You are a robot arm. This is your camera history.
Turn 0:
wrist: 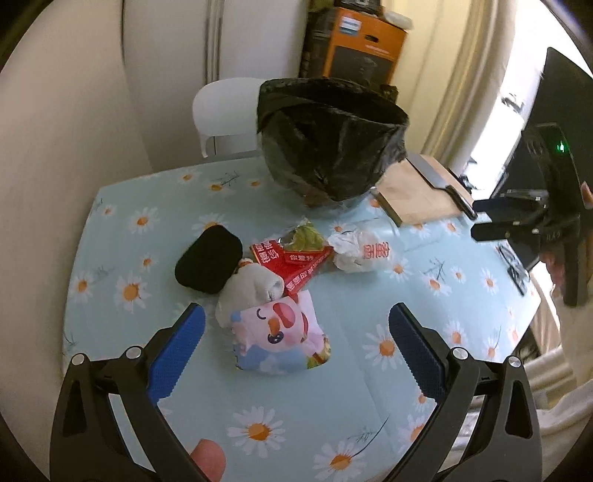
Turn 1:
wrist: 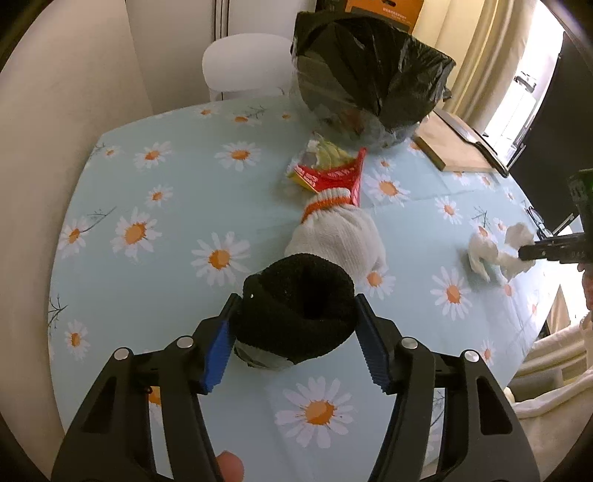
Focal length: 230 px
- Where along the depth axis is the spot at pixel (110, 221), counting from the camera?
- 19.9 centimeters
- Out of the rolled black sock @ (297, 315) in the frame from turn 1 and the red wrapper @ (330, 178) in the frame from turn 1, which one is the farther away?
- The red wrapper
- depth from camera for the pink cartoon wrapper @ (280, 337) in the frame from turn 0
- 20.1 centimeters
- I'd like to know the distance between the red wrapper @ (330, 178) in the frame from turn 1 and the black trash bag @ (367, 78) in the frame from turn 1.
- 12.5 centimeters
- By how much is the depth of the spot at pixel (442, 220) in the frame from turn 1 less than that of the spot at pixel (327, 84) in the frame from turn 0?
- 10.5 centimeters
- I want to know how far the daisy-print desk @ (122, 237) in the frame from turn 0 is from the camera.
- 30.0 centimeters
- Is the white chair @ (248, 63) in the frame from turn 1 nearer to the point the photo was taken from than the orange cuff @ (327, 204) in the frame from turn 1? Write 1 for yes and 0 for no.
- 0
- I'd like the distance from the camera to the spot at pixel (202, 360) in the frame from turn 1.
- 6.9 centimeters
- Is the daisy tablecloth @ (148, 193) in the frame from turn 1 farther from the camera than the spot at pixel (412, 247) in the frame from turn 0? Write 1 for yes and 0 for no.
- 0
